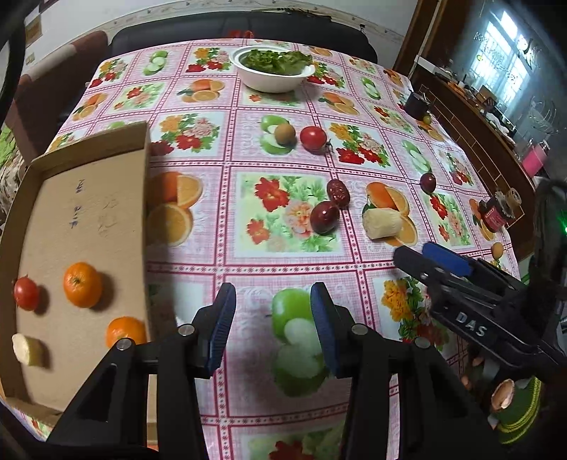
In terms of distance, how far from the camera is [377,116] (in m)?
0.344

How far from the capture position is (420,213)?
23.5cm

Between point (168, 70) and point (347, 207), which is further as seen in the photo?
point (168, 70)

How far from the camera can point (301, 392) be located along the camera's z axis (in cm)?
12.7

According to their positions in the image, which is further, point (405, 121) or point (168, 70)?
point (405, 121)

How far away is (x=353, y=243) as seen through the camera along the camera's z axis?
7.85 inches

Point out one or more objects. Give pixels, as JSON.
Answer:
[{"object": "pale chunk", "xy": [27, 349]}, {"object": "tomato", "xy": [26, 294]}, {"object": "cardboard tray", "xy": [145, 198]}]

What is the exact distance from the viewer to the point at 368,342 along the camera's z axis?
66 millimetres

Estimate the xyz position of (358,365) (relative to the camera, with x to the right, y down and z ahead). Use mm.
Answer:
(29, 45, 59)

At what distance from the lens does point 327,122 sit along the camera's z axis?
29.6 centimetres

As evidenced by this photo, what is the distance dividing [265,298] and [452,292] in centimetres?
13.2

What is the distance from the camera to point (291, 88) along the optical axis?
1.003 ft

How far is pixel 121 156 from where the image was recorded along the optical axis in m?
0.211

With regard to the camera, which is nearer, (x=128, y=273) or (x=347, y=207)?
(x=128, y=273)

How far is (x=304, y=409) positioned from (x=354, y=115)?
0.408m

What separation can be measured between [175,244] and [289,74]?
1.076ft

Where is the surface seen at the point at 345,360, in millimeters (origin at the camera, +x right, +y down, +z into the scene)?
(26, 45, 64)

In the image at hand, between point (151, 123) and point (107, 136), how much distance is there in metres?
0.080
